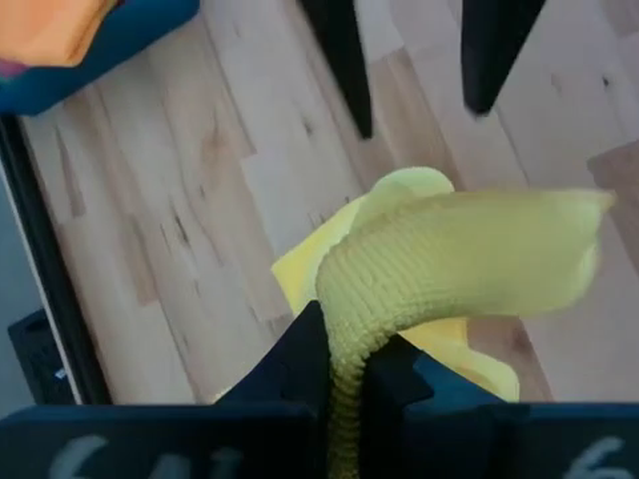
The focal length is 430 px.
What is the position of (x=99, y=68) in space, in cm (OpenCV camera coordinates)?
(-22.4, -17.4, 42.1)

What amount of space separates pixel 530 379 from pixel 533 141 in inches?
7.47

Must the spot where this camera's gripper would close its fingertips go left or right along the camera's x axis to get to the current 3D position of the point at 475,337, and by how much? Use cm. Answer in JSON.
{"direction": "right", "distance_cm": 12.6}

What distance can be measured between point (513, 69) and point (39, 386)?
90.2 centimetres

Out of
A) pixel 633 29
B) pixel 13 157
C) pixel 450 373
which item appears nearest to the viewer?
pixel 450 373

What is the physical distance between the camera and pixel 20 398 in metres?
1.45

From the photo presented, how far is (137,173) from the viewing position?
0.43m

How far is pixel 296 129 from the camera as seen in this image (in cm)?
39.3

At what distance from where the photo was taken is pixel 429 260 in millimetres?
90

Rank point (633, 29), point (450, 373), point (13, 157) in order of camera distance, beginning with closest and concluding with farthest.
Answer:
1. point (450, 373)
2. point (633, 29)
3. point (13, 157)

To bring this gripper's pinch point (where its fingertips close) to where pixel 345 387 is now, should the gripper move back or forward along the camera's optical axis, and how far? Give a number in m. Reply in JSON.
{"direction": "back", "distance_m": 0.032}

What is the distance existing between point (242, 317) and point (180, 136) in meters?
0.19

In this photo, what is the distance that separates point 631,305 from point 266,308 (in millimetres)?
292

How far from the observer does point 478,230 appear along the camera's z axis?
0.311ft

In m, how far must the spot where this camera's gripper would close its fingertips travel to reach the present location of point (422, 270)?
0.03

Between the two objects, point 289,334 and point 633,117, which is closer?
point 289,334

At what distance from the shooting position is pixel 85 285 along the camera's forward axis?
0.44 metres

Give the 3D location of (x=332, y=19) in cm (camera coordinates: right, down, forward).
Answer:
(0.3, -5.4, 10.6)

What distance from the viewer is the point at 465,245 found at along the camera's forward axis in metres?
0.09

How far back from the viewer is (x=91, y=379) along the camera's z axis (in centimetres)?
42.8

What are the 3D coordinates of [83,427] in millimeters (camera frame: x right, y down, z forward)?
(-19, 15, 34)

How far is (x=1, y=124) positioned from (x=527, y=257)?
21.31 inches

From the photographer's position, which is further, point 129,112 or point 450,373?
point 129,112

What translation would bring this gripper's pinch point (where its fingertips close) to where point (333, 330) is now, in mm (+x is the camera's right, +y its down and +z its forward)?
(0, -2, -25)

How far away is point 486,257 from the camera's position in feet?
0.31

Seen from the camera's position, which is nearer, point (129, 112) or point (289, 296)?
point (289, 296)

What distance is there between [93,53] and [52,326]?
279 millimetres
